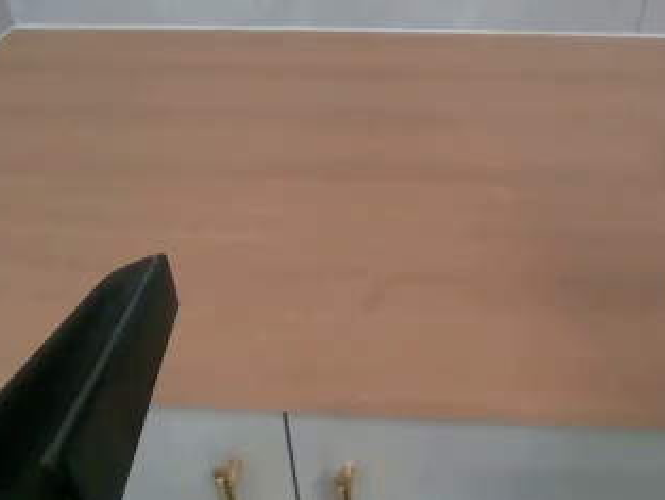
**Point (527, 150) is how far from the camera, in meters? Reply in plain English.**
Point (527, 150) appears at a camera distance of 0.645 meters.

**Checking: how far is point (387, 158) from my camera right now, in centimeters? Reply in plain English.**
Point (387, 158) lies at roughly 63.8 centimeters from the camera.

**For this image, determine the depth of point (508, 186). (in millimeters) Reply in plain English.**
From the viewpoint of this photo, point (508, 186) is 595 millimeters away.

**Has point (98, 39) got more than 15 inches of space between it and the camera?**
Yes

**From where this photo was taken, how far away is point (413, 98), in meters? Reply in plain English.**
From where the picture was taken, point (413, 98) is about 0.741 meters away.

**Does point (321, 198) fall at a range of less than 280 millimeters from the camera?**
No

